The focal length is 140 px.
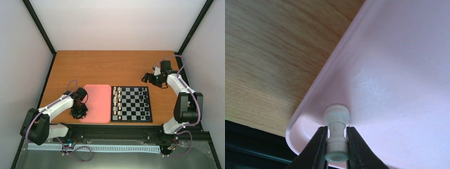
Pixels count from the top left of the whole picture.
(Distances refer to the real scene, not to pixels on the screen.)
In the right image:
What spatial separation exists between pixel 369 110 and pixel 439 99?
0.048m

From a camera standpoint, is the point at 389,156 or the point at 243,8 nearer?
the point at 243,8

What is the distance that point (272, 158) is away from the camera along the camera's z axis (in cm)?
13.8

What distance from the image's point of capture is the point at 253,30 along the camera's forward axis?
65 mm

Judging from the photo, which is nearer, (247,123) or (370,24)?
(370,24)

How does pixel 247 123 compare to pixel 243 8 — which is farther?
pixel 247 123

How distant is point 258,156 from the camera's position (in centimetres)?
13.5

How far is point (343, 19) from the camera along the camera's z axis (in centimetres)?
6.4

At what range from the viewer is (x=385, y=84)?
0.084 meters

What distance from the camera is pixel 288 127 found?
0.085 meters

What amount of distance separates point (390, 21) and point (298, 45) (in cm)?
4.6

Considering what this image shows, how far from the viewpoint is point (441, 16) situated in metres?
0.063

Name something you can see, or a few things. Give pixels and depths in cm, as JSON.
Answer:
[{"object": "tray", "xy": [394, 70], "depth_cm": 7.9}]

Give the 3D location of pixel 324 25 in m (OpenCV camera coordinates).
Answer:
(-0.006, -0.028, 0.065)

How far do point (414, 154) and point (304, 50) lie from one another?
5.55 inches

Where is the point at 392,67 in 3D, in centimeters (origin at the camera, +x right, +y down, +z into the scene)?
(3.2, -1.0, 7.8)

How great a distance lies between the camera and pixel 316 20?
0.209 feet

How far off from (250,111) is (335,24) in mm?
82
